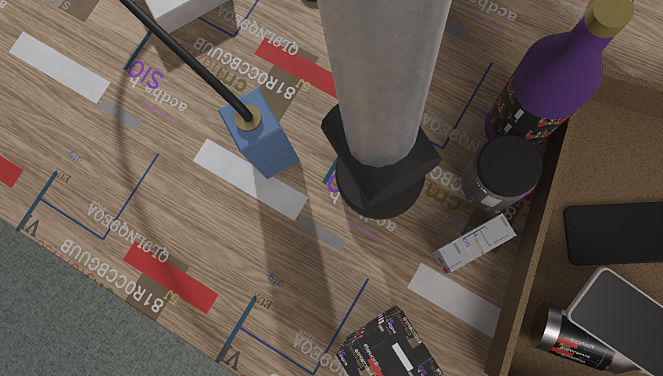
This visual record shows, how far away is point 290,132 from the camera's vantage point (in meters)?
0.723

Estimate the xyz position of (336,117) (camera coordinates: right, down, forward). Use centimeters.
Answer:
(0.5, -6.7, 51.3)

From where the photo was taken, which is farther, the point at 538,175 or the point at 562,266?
the point at 562,266

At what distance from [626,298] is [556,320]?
0.076 meters

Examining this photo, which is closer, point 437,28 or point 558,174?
point 437,28

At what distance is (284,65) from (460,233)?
32.9 centimetres

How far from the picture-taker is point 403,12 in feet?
0.723

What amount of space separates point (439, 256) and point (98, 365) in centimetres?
108.0

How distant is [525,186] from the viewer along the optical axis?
1.891 ft

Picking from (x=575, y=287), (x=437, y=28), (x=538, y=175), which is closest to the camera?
(x=437, y=28)

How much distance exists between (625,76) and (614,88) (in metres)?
0.026

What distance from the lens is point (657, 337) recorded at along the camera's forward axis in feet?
1.878

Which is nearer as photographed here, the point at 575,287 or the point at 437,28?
the point at 437,28

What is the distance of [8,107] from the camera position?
2.514 feet

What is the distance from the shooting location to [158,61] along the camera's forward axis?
76.0 cm

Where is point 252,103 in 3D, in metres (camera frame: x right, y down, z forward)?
(-0.086, -0.092, 0.577)

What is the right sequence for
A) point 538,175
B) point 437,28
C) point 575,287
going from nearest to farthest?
point 437,28
point 538,175
point 575,287

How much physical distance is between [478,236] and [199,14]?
492 millimetres

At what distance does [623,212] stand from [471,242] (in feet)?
0.679

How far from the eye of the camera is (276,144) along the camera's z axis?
60.7 centimetres

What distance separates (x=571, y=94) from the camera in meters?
0.495

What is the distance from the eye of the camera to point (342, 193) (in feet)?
2.190

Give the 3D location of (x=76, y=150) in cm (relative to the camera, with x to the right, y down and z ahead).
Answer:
(-35.7, -5.2, 74.5)
